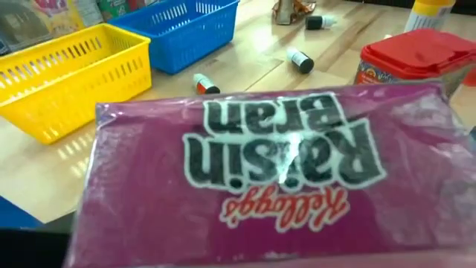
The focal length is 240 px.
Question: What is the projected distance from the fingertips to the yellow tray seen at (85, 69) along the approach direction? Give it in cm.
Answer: 13.0

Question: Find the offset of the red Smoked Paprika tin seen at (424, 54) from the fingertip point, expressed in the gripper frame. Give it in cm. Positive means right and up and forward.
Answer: (10.4, 5.2, 6.0)

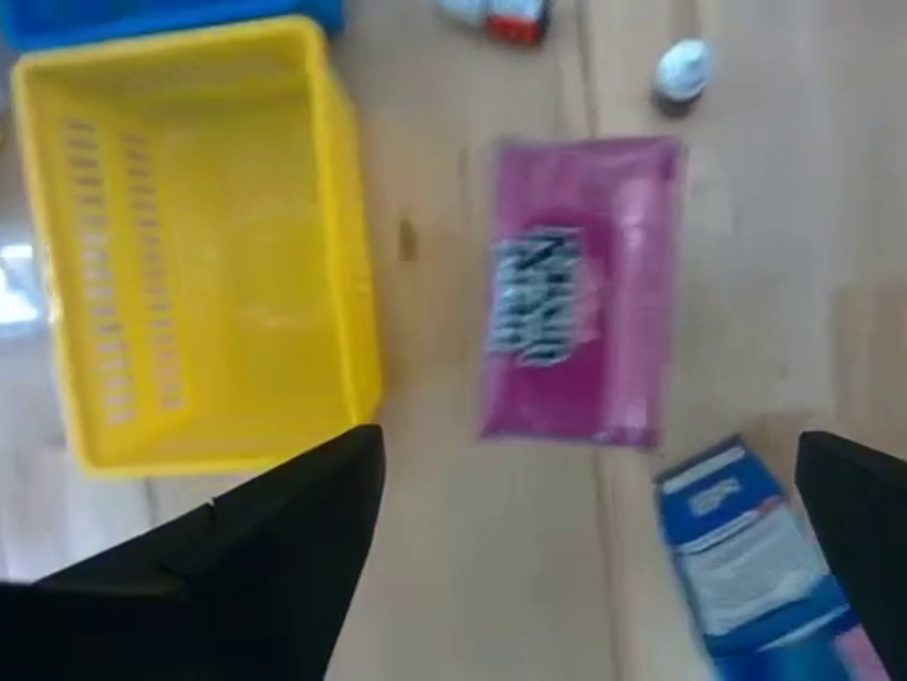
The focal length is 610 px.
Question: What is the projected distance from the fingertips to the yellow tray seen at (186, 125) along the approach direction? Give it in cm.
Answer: 17.8

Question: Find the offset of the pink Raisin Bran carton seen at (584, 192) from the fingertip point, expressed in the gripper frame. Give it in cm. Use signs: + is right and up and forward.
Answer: (0.0, 4.2, 3.8)

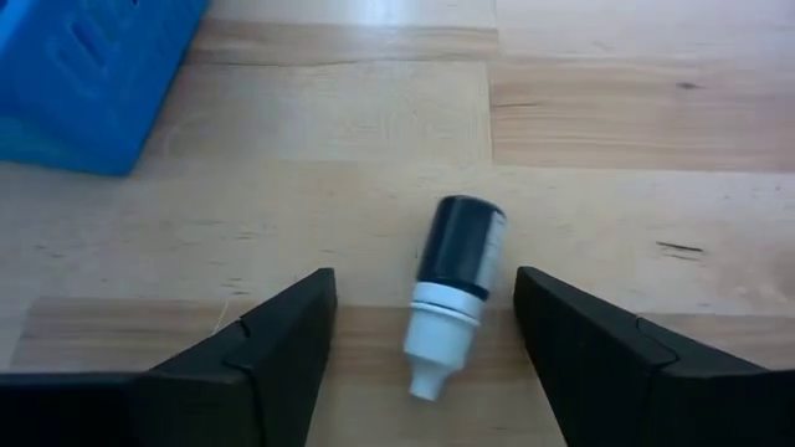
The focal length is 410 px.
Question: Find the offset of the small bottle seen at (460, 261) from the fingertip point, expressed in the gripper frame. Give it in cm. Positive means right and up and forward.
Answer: (0.4, 1.5, -1.2)

